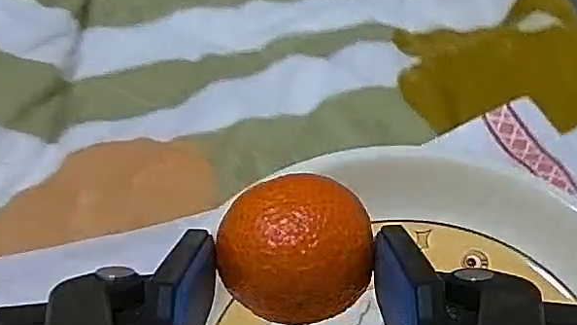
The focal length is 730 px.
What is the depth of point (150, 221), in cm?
45.8
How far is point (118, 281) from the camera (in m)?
0.11
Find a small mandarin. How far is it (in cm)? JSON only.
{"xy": [294, 239], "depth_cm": 14.2}
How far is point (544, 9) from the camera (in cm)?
63.8
